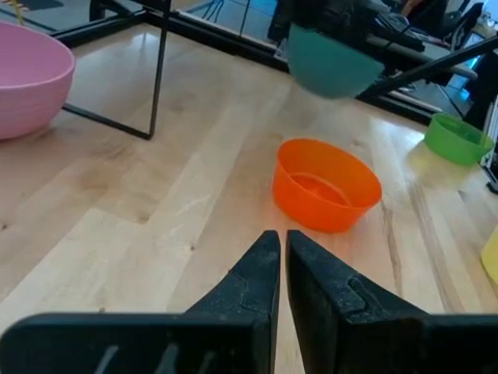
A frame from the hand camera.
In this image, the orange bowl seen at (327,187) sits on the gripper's right.
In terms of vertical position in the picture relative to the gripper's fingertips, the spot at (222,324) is further down.
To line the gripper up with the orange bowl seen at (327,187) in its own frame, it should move 7.7 cm to the right and 7.7 cm down.
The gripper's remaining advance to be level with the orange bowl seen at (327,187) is 27.9 cm.
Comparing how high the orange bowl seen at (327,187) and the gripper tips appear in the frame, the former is higher.
